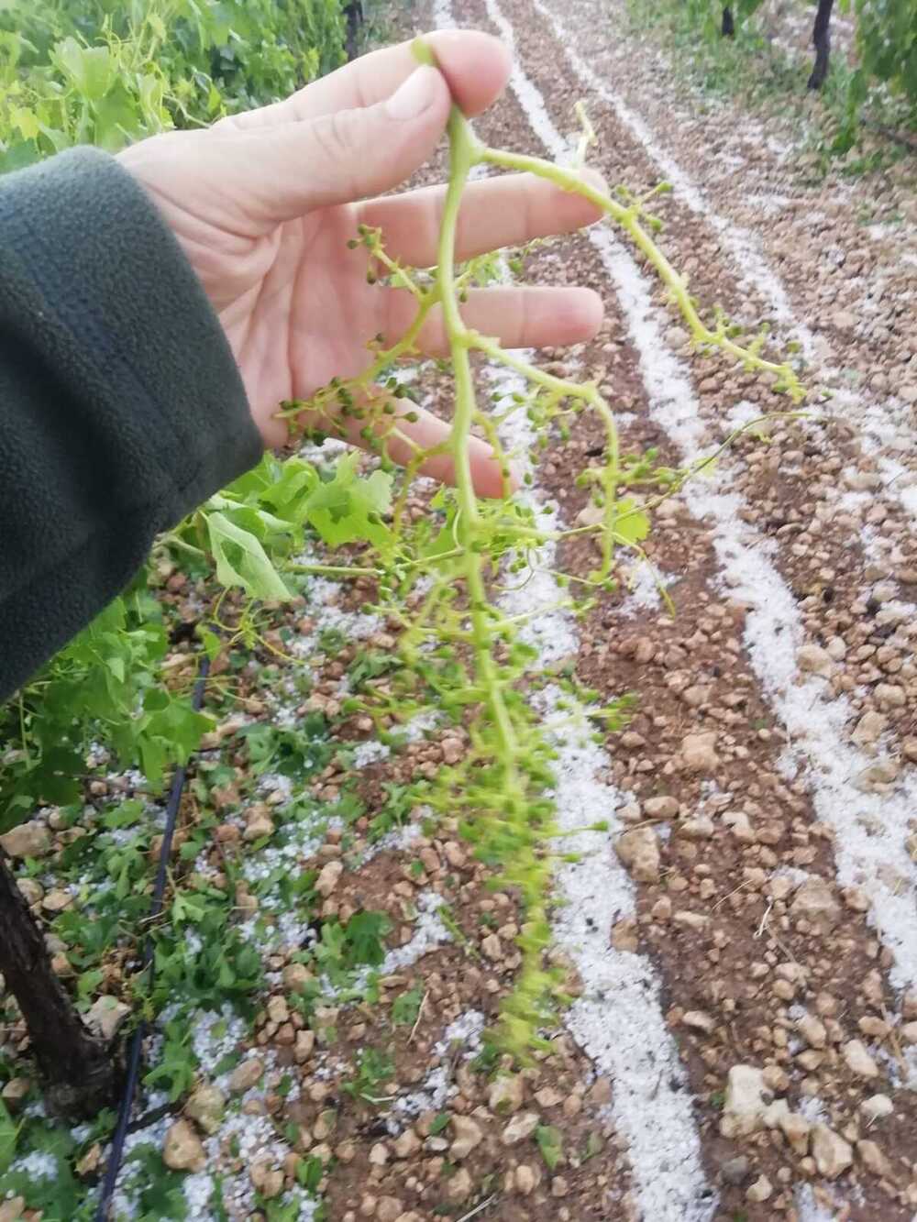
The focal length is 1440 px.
Q: How far off is the pebble at pixel (744, 1101) from whoever took this picture? A rough figure will do. Don't use digits.
A: ninety-five centimetres
Q: What distance separates the pebble at pixel (744, 1101) from the green vine leaf at pixel (242, 560)? A rough figure will do. Don't use digits.
A: forty-eight centimetres
Q: Figure out whether point (773, 924) or point (155, 720) is nearer the camera.
A: point (155, 720)
Q: Depth ordering question: point (37, 626) in front of the green vine leaf at pixel (242, 560) relative to the camera?
A: yep
